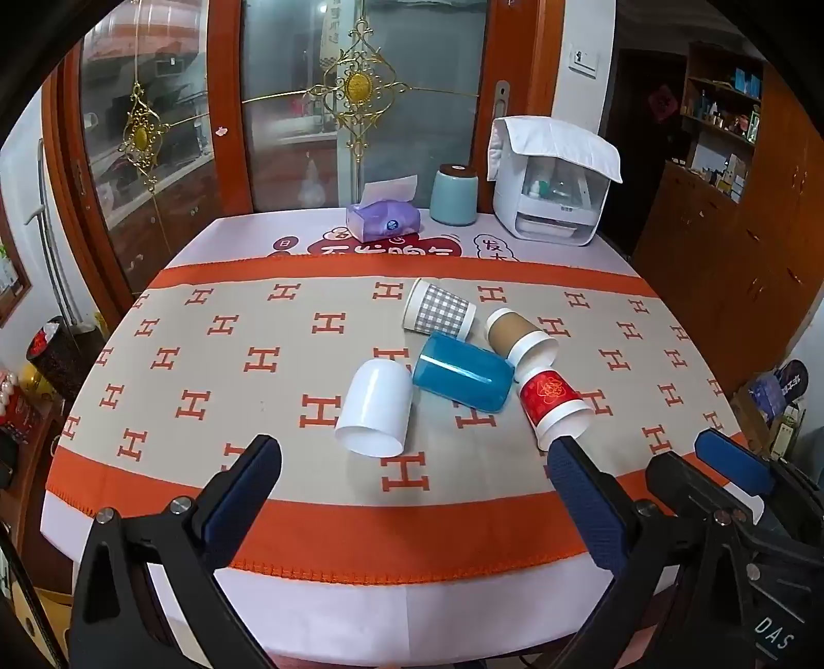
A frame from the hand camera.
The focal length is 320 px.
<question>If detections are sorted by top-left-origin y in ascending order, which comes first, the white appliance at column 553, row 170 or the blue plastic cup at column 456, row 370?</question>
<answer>the white appliance</answer>
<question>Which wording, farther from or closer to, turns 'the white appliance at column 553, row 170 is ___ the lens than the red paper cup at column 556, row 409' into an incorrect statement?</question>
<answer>closer to</answer>
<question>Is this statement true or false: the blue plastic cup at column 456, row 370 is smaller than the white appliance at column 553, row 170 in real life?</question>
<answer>true</answer>
